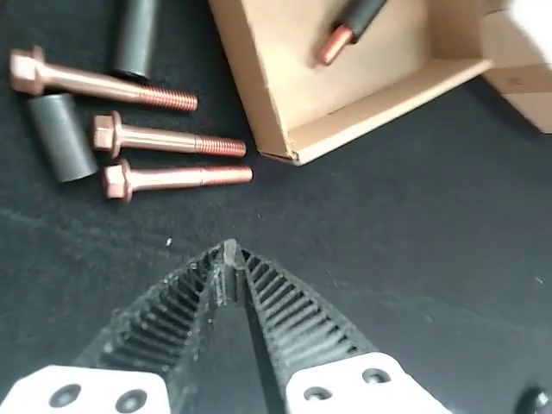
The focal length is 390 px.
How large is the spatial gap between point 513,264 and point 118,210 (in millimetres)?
296

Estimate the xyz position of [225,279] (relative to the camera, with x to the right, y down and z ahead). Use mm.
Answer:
(-13, 24, 122)

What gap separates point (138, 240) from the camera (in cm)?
18.1

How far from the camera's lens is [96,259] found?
0.175 metres

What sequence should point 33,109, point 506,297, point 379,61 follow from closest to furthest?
point 33,109 < point 379,61 < point 506,297

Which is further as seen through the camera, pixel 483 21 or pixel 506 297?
pixel 506 297

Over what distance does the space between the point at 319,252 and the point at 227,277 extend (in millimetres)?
112

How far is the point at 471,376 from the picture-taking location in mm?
310

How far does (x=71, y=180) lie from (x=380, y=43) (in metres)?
0.174

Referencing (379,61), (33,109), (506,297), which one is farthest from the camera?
(506,297)

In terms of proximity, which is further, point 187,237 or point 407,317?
point 407,317

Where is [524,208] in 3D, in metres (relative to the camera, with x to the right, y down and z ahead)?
(0.198, 0.004, 0.303)

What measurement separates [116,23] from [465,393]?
13.68 inches

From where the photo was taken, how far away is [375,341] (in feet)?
0.849

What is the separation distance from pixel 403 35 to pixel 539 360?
0.317m

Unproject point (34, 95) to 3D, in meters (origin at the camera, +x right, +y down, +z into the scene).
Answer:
(-0.090, -0.042, 0.152)

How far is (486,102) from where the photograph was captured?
0.265m

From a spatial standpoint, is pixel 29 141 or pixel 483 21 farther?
pixel 483 21

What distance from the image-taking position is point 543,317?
1.119 feet

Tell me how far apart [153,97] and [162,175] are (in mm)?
33

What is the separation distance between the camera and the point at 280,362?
0.085m

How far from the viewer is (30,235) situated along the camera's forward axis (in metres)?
0.163

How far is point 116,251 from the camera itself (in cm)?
17.7
